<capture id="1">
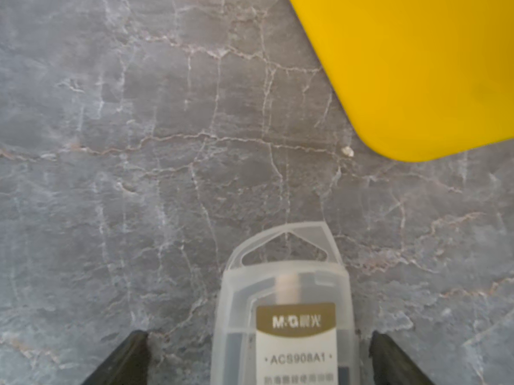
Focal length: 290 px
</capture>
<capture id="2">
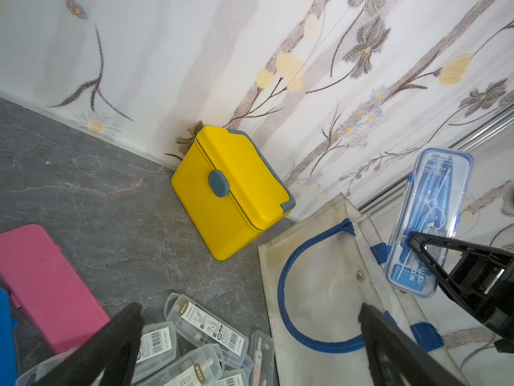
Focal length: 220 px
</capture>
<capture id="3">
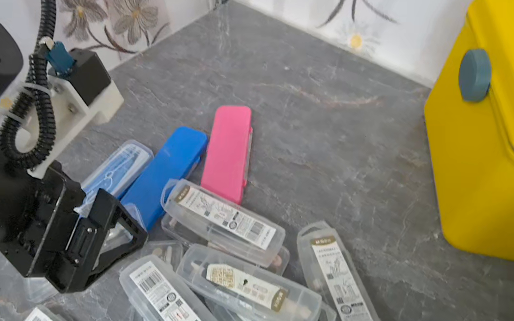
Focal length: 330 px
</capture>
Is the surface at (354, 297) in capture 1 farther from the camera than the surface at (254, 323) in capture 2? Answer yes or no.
no

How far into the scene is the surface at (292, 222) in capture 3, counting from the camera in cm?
38.5 centimetres

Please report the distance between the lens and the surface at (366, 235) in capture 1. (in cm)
10.5 centimetres

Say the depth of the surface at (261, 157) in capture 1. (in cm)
10.4 centimetres

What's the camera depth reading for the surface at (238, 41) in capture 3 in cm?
62.8 centimetres

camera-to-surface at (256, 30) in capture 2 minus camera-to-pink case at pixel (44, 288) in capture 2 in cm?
15.5 centimetres

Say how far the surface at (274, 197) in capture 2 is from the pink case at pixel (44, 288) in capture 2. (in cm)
32.9 centimetres

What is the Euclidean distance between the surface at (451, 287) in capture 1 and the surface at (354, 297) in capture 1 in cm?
3.6 centimetres

